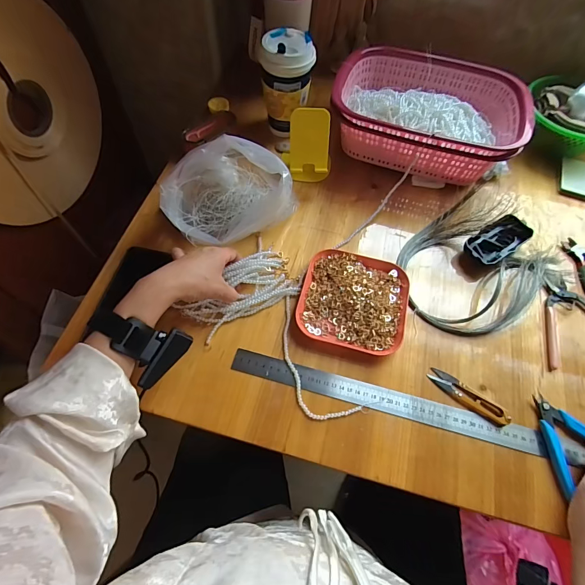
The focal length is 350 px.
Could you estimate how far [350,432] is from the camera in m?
0.414

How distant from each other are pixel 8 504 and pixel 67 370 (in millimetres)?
111

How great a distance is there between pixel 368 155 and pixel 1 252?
2.294 ft

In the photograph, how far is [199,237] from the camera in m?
0.464

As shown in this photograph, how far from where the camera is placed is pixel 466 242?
531mm

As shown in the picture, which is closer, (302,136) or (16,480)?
(16,480)

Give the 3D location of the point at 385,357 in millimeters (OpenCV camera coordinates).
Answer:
(121, 84, 455)

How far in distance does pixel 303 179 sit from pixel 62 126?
0.490 m

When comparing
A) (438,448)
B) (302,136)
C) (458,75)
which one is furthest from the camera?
(458,75)

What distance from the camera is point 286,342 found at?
18.24 inches

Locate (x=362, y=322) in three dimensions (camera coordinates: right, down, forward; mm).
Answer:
(92, 40, 464)

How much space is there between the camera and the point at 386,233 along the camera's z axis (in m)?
0.557

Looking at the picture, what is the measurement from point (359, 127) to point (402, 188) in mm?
128

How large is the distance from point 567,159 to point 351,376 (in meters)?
0.596

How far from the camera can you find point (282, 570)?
0.215 m

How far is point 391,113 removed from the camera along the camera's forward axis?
0.582 meters

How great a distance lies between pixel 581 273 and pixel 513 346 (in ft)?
0.587

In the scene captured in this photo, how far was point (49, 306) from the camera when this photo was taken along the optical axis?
79.8cm

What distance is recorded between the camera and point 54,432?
0.983 feet

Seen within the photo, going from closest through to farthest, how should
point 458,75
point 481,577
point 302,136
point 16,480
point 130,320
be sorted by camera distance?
point 16,480, point 130,320, point 302,136, point 458,75, point 481,577

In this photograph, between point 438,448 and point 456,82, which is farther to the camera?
point 456,82

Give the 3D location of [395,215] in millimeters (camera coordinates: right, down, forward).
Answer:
(169, -126, 577)

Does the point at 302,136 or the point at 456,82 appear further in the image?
the point at 456,82
